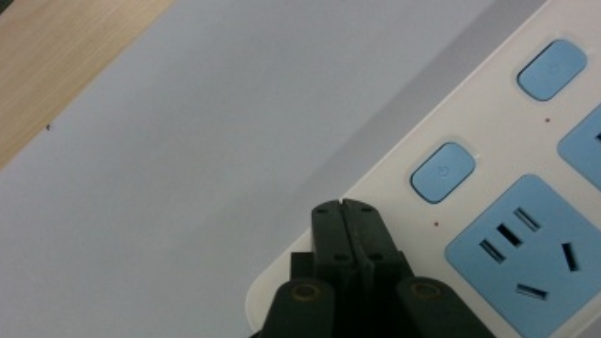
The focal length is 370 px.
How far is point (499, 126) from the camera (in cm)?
10.6
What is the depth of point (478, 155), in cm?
10.6
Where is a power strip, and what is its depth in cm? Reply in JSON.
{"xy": [519, 193], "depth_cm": 10.3}
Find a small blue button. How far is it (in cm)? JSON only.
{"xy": [557, 64], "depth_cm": 10.5}
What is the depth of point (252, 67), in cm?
15.7
